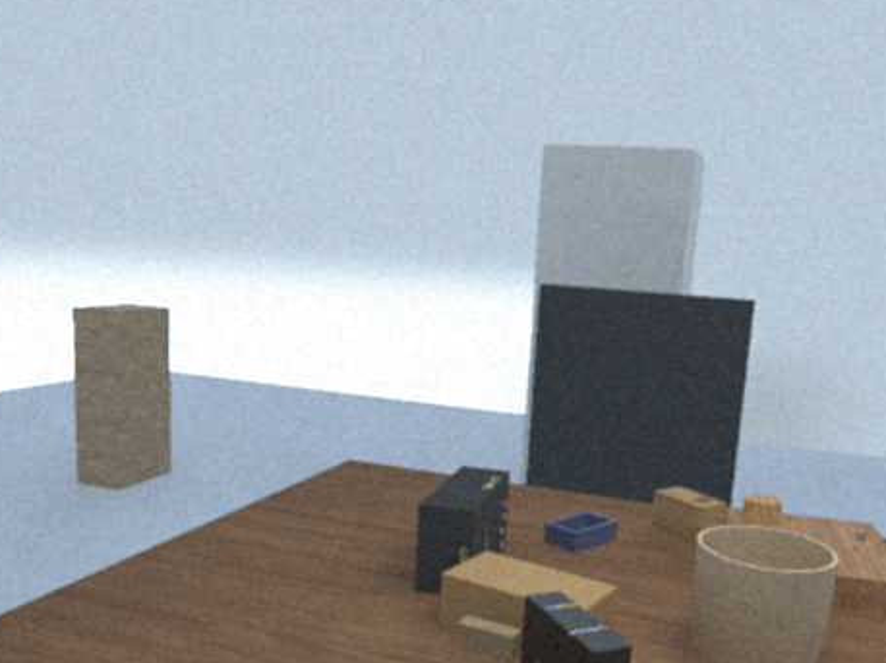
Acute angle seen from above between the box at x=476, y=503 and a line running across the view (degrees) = 74
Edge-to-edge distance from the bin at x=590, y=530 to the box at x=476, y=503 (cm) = 5
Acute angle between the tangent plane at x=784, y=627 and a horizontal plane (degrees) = 87
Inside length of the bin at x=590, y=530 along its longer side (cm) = 7
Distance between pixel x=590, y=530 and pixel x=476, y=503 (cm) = 20
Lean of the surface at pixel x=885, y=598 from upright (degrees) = 0
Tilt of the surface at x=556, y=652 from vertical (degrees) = 0
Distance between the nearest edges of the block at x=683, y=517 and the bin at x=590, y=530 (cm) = 4
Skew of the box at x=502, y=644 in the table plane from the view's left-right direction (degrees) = 30
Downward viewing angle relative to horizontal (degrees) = 6
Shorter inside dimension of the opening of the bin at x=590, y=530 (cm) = 4
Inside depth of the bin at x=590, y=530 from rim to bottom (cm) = 2
